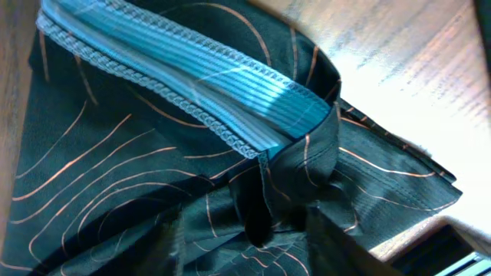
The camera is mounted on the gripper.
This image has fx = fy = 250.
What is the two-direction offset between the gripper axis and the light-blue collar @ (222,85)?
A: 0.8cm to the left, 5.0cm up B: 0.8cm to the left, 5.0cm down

A: 0.8cm to the left, 5.0cm up

